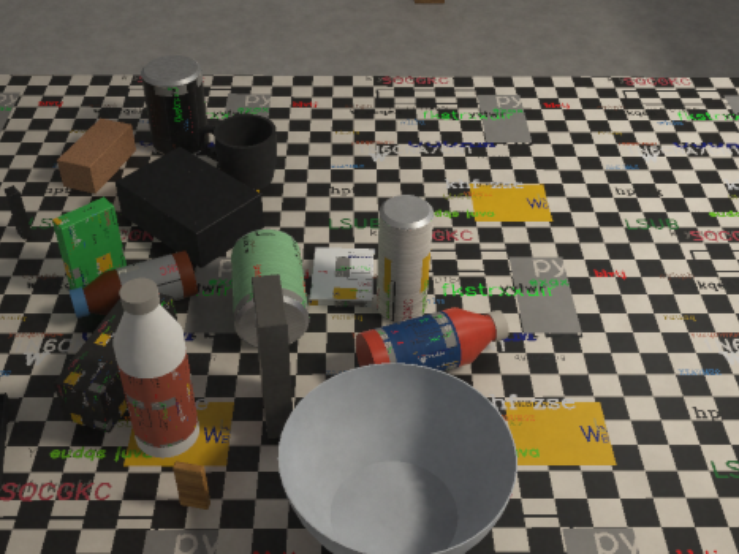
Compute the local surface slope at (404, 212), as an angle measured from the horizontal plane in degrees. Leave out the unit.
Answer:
0
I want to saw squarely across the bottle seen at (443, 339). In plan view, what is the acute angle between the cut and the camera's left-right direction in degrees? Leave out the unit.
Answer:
68
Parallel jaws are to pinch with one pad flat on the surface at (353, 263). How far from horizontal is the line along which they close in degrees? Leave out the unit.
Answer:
90
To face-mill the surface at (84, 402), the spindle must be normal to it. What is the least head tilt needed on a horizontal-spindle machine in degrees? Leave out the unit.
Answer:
0
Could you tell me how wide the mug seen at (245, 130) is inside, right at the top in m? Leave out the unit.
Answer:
0.066
